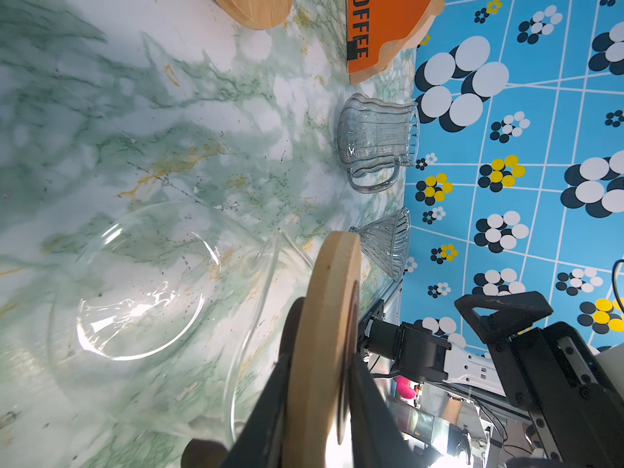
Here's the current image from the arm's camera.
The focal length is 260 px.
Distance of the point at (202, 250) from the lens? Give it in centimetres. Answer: 20.0
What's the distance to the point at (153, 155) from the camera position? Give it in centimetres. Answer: 16.0
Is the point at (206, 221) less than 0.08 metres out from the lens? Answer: Nope
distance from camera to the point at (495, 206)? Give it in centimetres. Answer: 67.2
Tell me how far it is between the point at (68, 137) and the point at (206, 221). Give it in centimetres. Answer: 8.9
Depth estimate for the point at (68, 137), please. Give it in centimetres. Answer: 12.7
